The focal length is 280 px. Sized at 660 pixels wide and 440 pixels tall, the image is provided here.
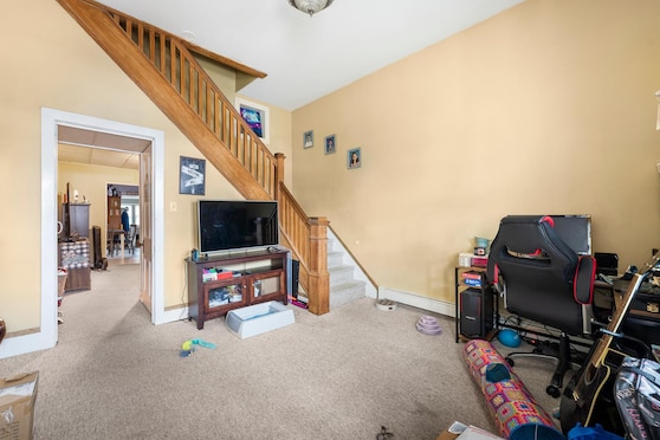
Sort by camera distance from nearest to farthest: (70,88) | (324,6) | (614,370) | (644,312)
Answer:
(614,370) < (644,312) < (324,6) < (70,88)

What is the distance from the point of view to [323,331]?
9.60 ft

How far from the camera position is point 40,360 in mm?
2197

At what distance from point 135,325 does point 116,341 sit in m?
0.38

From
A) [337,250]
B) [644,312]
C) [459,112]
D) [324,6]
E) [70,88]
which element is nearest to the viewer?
[644,312]

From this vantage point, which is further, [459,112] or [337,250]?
[337,250]

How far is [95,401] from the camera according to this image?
1.74 metres

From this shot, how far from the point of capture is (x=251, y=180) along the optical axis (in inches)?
146

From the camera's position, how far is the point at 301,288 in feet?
12.9

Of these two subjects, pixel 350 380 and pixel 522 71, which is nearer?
pixel 350 380

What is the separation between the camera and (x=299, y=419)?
5.51 ft

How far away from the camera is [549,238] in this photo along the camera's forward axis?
72.2 inches

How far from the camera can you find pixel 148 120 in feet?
9.79

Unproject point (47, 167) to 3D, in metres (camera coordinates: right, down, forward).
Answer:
(-2.57, -0.48, 2.40)

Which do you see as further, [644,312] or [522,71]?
[522,71]

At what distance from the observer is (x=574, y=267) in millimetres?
1836

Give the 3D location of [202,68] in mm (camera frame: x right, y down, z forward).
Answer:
(-1707, -2028, 3623)

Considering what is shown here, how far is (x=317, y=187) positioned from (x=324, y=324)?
253 cm

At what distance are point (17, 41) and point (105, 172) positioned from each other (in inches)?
250

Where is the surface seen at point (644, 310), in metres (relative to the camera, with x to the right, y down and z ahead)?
(1.80, 0.52, 1.75)

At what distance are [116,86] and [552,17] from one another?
4257 millimetres

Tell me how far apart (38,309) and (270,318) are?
2.08 metres

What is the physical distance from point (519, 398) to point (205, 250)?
9.59 ft
